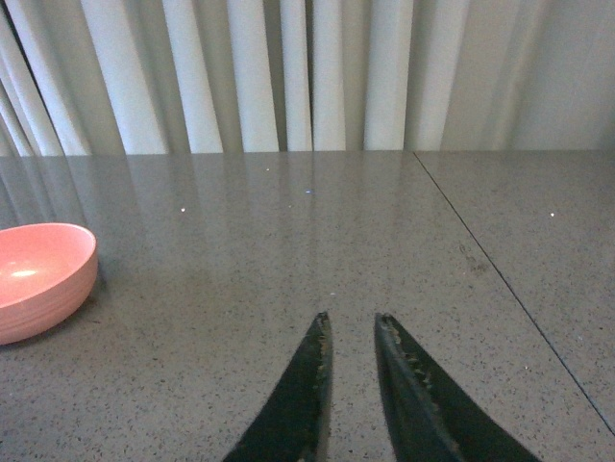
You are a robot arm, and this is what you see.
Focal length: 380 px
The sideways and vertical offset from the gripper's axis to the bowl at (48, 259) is 26.5 cm to the left and 13.8 cm down.
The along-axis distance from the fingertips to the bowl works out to 23.5 cm.
